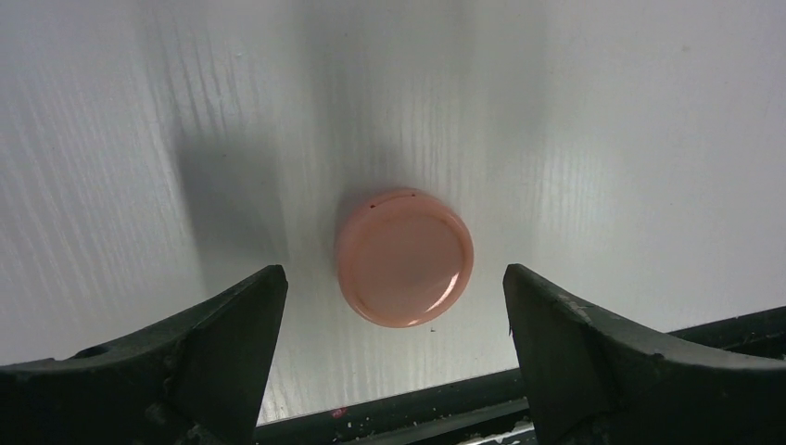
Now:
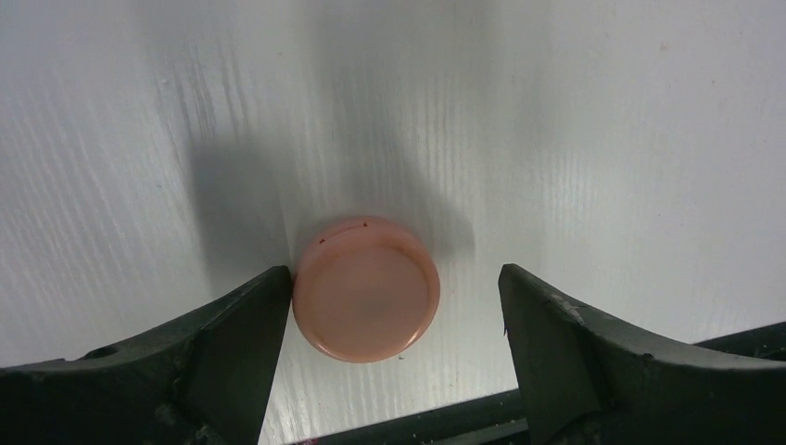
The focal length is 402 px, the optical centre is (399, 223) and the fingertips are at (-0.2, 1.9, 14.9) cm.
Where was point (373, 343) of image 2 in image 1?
[414, 310]
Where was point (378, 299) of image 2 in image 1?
[419, 268]
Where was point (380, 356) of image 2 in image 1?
[419, 323]
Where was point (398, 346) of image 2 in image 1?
[433, 311]
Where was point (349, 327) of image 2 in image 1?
[392, 294]
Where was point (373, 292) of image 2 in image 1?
[415, 261]
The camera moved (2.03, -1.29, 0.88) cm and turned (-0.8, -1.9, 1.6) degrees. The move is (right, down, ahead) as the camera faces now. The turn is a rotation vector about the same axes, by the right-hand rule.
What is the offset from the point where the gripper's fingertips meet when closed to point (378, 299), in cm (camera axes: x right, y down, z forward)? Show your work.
Same point in image 1: (419, 268)
Lens distortion: small
Corrected for the turn = (419, 268) rotated by (0.8, 1.9, -1.6) degrees = (434, 262)
Parallax in x = 434 - 378 = 56 px
Pixels from centre = 434 - 399 = 35 px
Depth = (focal length · move right - pixels from centre · move ahead) / parallax = (402 · 2.03 - 35 · 0.88) / 56 = (816.06 - 30.8) / 56 = 785.26 / 56 = 14.0 cm
Right of the camera = (x - centre x) · depth / focal length = (378 - 399) · 14.0 / 402 = -0.7 cm
Down from the camera = (y - centre y) · depth / focal length = (299 - 223) · 14.0 / 402 = 2.6 cm
Offset = (right, down, depth) - fingertips = (-0.7, 2.6, 14.0) - (-0.2, 1.9, 14.9) = (-0.5, 0.7, -0.9) cm
Between the fingers? yes
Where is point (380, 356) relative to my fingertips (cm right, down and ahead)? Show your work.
Same point in image 1: (419, 323)
Lens distortion: small
Corrected for the turn = (419, 323) rotated by (0.8, 1.9, -1.6) degrees = (435, 317)
Parallax in x = 435 - 380 = 55 px
Pixels from centre = 435 - 399 = 36 px
Depth = (focal length · move right - pixels from centre · move ahead) / parallax = (402 · 2.03 - 36 · 0.88) / 55 = (816.06 - 31.68) / 55 = 784.38 / 55 = 14.3 cm
Right of the camera = (x - centre x) · depth / focal length = (380 - 399) · 14.3 / 402 = -0.7 cm
Down from the camera = (y - centre y) · depth / focal length = (356 - 223) · 14.3 / 402 = 4.7 cm
Offset = (right, down, depth) - fingertips = (-0.7, 4.7, 14.3) - (-0.2, 1.9, 14.9) = (-0.5, 2.8, -0.6) cm
Between the fingers? maybe
